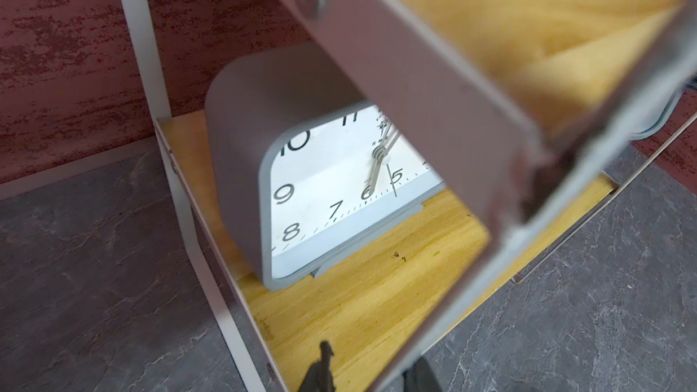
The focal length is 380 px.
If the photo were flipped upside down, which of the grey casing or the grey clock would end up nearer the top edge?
the grey clock
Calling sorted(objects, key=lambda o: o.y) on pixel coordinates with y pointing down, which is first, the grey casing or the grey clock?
the grey casing
